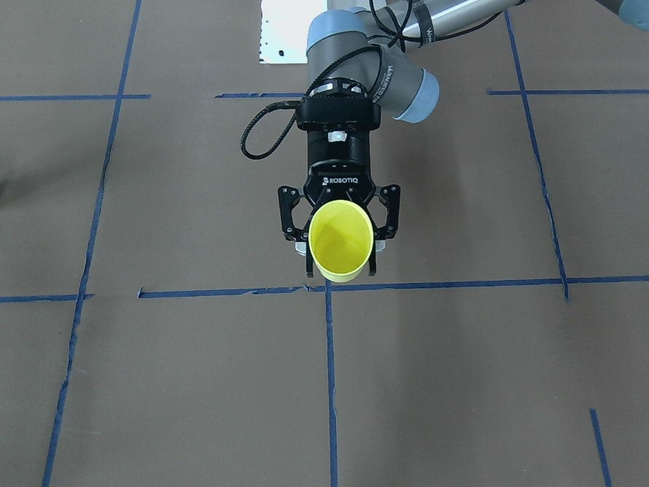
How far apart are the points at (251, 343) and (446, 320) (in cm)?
31.4
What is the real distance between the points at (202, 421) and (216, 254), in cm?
26.5
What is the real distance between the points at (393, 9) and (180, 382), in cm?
64.6
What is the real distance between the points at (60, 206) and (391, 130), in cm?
60.8
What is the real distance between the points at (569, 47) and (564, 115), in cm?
17.7
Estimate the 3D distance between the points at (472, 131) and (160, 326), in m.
0.658
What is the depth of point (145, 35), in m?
1.032
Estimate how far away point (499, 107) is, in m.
1.008
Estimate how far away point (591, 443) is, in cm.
75.0
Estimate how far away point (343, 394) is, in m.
0.767
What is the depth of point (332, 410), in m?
0.757
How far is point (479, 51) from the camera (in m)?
1.060
